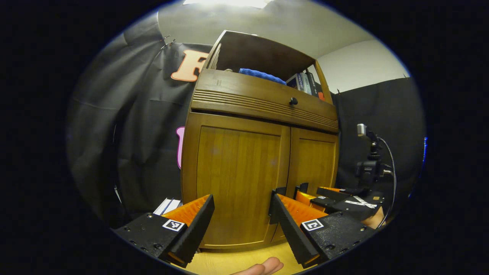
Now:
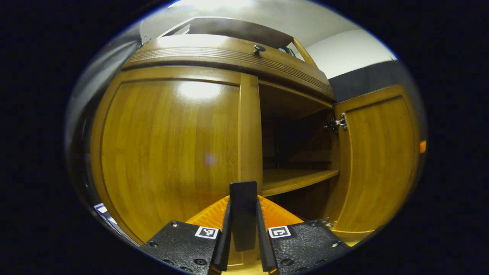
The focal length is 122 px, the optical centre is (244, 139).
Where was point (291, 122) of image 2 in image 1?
hidden
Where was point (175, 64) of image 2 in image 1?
[240, 116]
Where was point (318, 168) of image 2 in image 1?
hidden
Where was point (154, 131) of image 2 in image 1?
[237, 165]
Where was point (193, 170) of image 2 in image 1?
[256, 182]
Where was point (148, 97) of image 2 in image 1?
[230, 144]
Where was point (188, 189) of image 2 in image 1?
[253, 192]
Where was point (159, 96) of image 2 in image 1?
[238, 144]
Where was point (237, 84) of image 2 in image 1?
[279, 135]
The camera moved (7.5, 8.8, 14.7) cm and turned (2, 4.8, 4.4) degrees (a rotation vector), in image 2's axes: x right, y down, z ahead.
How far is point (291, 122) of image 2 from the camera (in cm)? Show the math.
Match in image 1: hidden, so can't triangulate
Depth ≈ 47.1 cm
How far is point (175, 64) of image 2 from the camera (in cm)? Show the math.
Match in image 1: (240, 116)
Lens distortion: too large to triangulate
Depth ≈ 13.8 cm
